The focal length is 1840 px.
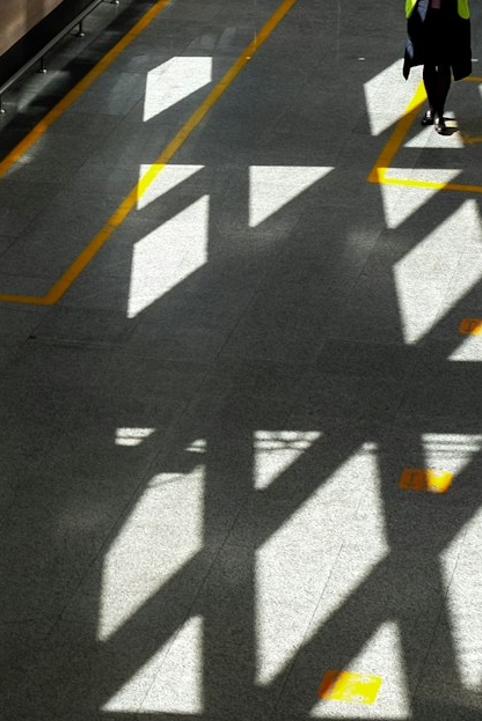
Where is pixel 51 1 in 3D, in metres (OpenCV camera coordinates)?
(-1.67, -3.16, 16.10)

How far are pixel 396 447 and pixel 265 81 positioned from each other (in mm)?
6329

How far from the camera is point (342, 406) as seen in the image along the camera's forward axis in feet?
32.2

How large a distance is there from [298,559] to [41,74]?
798 cm

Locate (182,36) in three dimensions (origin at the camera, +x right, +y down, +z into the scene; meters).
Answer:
(-0.52, -2.90, 16.36)

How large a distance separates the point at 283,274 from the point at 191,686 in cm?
441

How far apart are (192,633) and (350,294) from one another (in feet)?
12.3

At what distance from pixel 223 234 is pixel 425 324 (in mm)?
1897

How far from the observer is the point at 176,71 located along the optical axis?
15.4m

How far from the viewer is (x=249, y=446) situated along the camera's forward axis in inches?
372

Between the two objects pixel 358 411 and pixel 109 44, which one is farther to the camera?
pixel 109 44

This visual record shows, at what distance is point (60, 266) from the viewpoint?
11678 mm

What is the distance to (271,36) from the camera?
16207 millimetres

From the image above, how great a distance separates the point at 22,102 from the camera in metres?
14.8

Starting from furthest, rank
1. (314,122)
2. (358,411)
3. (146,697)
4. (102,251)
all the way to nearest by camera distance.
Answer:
(314,122)
(102,251)
(358,411)
(146,697)

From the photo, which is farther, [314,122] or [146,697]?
[314,122]

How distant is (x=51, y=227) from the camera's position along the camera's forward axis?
1230 cm

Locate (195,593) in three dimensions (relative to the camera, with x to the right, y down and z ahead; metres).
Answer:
(-0.20, 1.02, 8.17)

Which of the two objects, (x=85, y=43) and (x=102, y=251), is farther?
(x=85, y=43)

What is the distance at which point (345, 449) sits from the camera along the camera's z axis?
30.7ft

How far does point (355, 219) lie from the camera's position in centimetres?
1230

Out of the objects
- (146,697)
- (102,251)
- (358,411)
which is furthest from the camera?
(102,251)

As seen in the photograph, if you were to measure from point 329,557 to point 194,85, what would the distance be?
24.2ft
